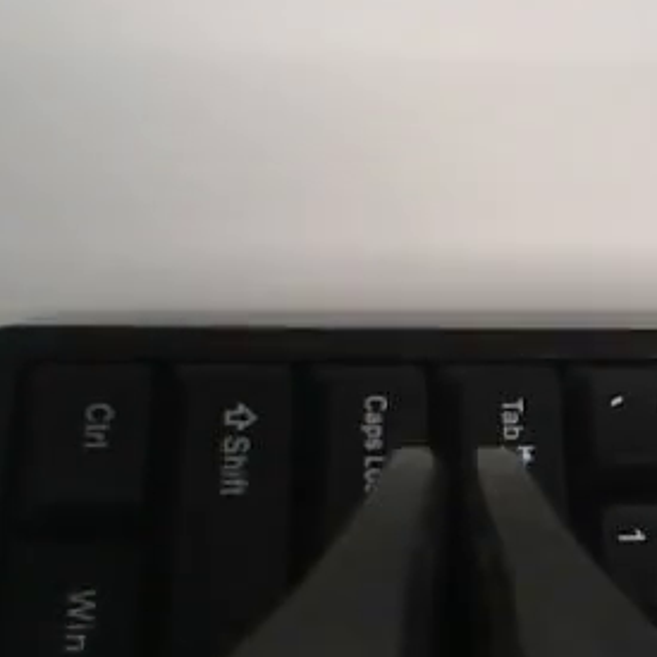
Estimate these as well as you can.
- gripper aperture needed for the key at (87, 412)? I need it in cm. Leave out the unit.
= 1.6
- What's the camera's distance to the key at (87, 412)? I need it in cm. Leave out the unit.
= 16.1
